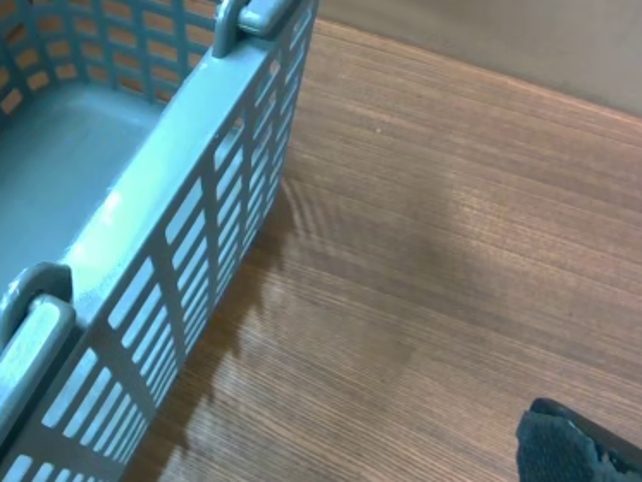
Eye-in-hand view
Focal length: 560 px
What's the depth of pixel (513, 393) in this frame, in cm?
39.7 cm
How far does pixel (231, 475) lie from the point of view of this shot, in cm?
35.3 cm
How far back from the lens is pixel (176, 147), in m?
0.158 m
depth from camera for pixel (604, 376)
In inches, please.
16.1 in
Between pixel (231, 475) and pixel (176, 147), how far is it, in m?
0.264 m
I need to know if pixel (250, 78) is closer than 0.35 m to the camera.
yes
